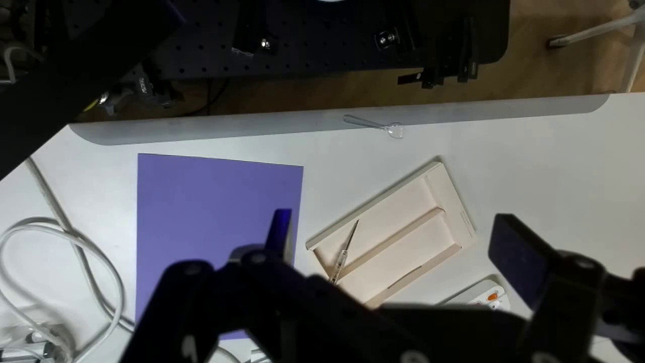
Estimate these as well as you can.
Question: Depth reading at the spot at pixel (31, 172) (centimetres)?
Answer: 52.9

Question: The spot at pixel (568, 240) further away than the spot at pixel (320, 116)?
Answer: Yes

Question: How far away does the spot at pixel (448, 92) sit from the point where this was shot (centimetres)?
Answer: 154.4

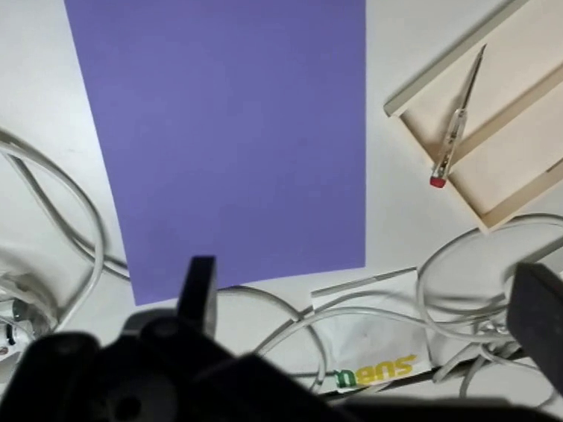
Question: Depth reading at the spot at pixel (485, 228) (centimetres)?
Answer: 60.0

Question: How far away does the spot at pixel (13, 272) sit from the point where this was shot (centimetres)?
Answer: 58.0

